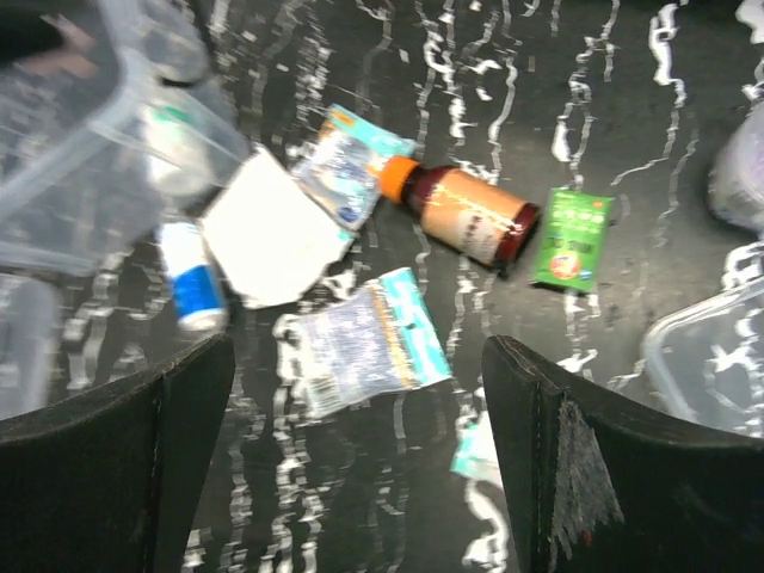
- the green label @ <577, 217> tip-to-tip length (cm): 6
- the green label @ <577, 217> aperture needed (cm): 3
- true width of the amber bottle @ <473, 215> (cm): 4
